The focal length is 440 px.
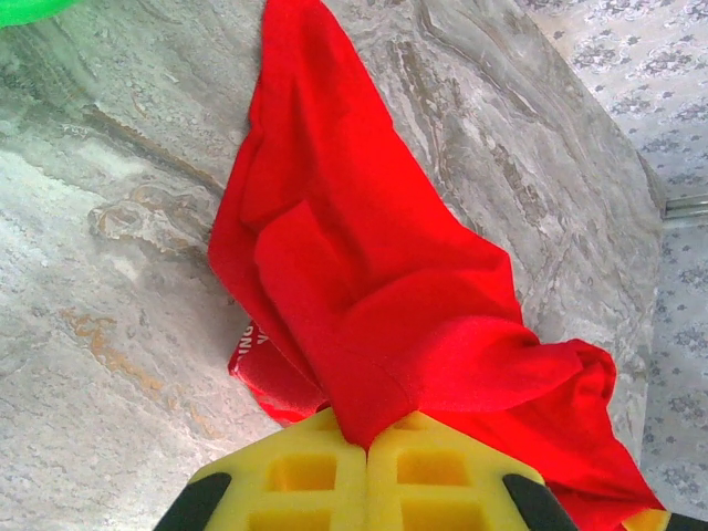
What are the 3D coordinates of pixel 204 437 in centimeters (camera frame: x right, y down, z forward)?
(-10.1, 11.2, 28.1)

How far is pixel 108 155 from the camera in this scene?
25.5 centimetres

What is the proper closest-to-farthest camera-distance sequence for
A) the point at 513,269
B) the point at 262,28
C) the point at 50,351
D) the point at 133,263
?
the point at 50,351 < the point at 133,263 < the point at 262,28 < the point at 513,269

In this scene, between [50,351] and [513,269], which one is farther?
[513,269]

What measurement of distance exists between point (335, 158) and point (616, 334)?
54.9cm

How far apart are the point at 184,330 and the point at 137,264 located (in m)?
0.050

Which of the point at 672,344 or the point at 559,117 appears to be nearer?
the point at 559,117

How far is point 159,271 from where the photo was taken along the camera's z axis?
10.62 inches

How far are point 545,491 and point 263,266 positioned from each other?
0.219 meters

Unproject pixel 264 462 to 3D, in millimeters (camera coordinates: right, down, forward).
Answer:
(-15, 31, 67)

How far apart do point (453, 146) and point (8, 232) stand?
367 millimetres

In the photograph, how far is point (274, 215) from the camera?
0.287m

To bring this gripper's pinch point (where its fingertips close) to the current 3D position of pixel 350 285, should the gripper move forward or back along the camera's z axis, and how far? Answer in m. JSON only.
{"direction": "forward", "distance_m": 0.200}

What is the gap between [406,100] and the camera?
403 mm

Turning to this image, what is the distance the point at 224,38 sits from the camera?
0.300 meters

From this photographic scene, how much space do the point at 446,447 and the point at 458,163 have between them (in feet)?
1.329

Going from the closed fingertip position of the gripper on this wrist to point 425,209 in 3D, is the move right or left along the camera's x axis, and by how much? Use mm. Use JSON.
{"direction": "right", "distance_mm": 53}

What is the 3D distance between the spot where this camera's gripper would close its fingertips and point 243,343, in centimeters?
21.1

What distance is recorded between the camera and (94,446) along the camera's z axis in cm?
24.5

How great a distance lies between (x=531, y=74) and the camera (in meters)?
0.531

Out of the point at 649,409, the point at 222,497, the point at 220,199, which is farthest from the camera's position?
the point at 649,409

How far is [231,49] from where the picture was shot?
0.303 meters

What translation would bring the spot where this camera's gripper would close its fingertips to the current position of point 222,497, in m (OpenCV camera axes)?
(-0.020, -0.004, -0.035)

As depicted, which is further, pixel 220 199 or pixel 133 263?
pixel 220 199

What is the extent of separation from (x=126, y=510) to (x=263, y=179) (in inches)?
8.64

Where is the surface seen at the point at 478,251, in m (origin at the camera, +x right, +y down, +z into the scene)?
(0.107, -0.013, 0.391)

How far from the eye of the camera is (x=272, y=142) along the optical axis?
30.5 centimetres
